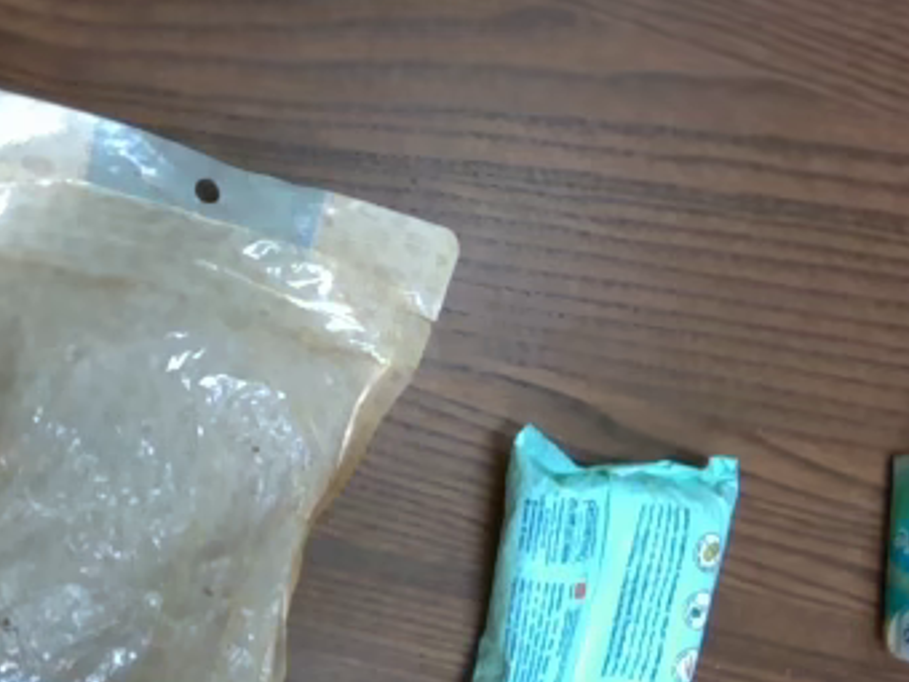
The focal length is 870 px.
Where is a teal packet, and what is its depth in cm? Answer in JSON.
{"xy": [616, 528], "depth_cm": 27.6}
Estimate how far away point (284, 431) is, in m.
0.257
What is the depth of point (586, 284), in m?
0.297
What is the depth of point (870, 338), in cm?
31.2
